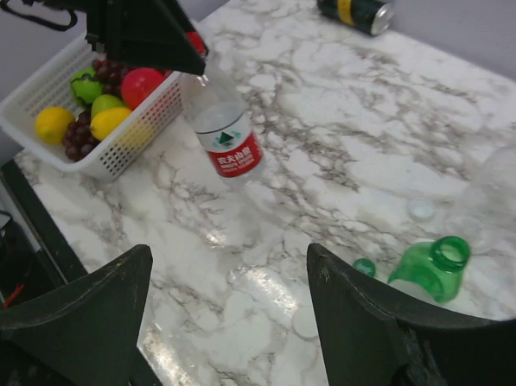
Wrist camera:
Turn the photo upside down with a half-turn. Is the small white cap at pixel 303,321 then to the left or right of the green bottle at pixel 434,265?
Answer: right
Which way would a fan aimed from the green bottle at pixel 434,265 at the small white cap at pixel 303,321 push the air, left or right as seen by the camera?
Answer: left
